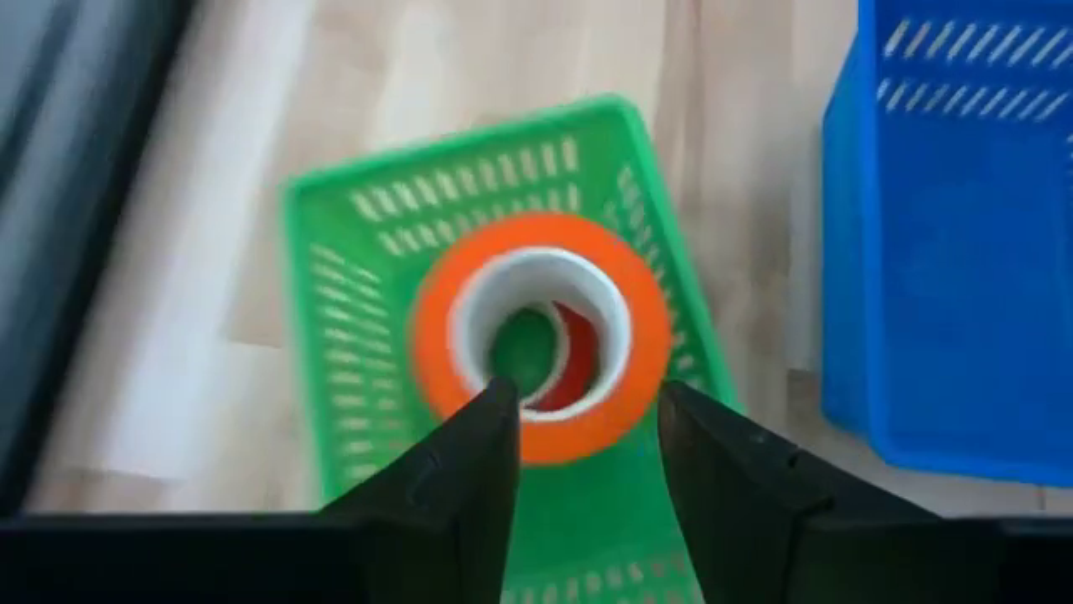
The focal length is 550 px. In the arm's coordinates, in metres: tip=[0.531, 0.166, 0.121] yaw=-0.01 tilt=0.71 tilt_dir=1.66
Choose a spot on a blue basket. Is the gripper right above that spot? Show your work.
Blue basket: at (948, 119)
Spot straight below the gripper: (591, 447)
Error right in the picture ≈ 0.146 m
Error up in the picture ≈ 0.124 m
Picture right, in the arm's axes = (cos(yaw), sin(yaw)) = (cos(-0.01), sin(-0.01)) = (1.000, -0.010)
Picture up, in the arm's axes = (-sin(yaw), cos(yaw)) = (0.010, 1.000)
Move = error right · picture right + error up · picture up = 0.146 · (1.000, -0.010) + 0.124 · (0.010, 1.000) = (0.147, 0.123) m
New position = tip + move = (0.531, 0.166) + (0.147, 0.123) = (0.678, 0.289) m
Length of the move = √(0.147² + 0.123²) = 0.192 m
Lined up (within 0.02 m)? 0.192 ≥ 0.02, so no
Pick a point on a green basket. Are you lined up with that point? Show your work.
Green basket: at (381, 210)
Spot straight below the gripper: (591, 447)
Error right in the picture ≈ -0.066 m
Error up in the picture ≈ 0.069 m
Picture right, in the arm's axes = (cos(yaw), sin(yaw)) = (cos(-0.01), sin(-0.01)) = (1.000, -0.010)
Picture up, in the arm's axes = (-sin(yaw), cos(yaw)) = (0.010, 1.000)
Move = error right · picture right + error up · picture up = -0.066 · (1.000, -0.010) + 0.069 · (0.010, 1.000) = (-0.065, 0.070) m
New position = tip + move = (0.531, 0.166) + (-0.065, 0.070) = (0.466, 0.236) m
Length of the move = √((-0.065)² + 0.070²) = 0.096 m
Lined up (within 0.02 m)? 0.096 ≥ 0.02, so no
